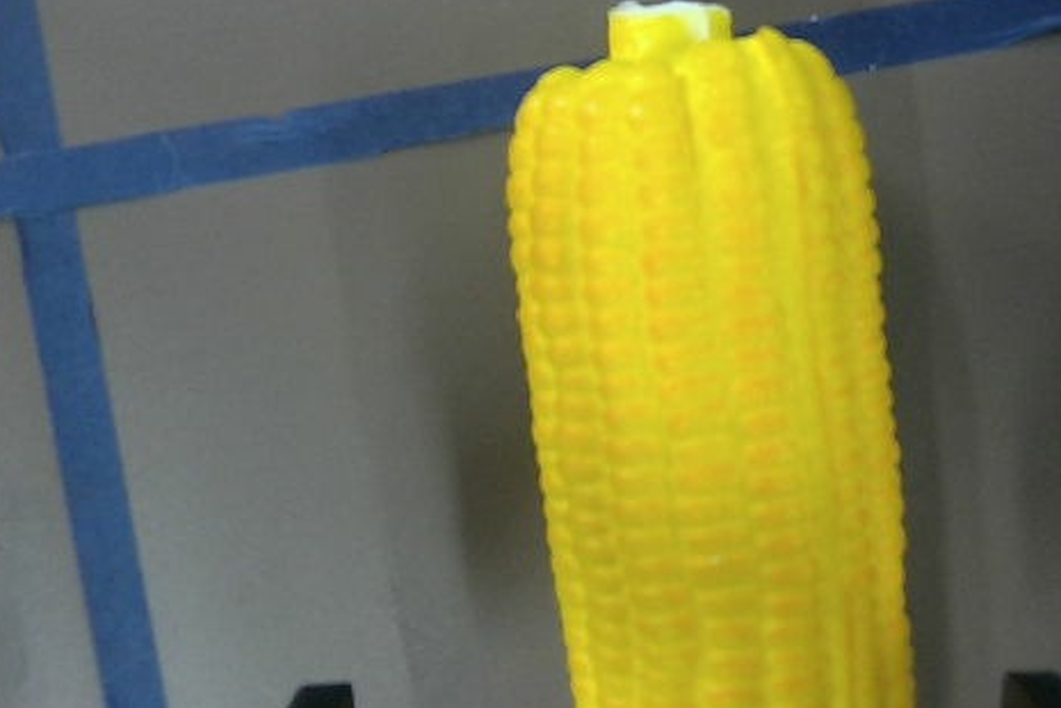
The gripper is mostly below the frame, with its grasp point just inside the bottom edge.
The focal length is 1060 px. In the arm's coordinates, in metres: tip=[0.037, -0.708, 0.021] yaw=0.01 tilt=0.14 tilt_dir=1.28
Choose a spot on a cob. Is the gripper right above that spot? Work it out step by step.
Cob: at (692, 227)
Spot straight below the gripper: (672, 702)
Error right in the image ≈ 0.001 m
Error up in the image ≈ 0.069 m
Image right, in the arm's axes = (cos(yaw), sin(yaw)) = (cos(0.01), sin(0.01)) = (1.000, 0.010)
Image up, in the arm's axes = (-sin(yaw), cos(yaw)) = (-0.010, 1.000)
Move = error right × image right + error up × image up = 0.001 × (1.000, 0.010) + 0.069 × (-0.010, 1.000) = (0.000, 0.069) m
New position = tip + move = (0.037, -0.708) + (0.000, 0.069) = (0.037, -0.639) m
Distance to move = √(0.000² + 0.069²) = 0.069 m
Lined up (within 0.02 m)? 0.069 ≥ 0.02, so no
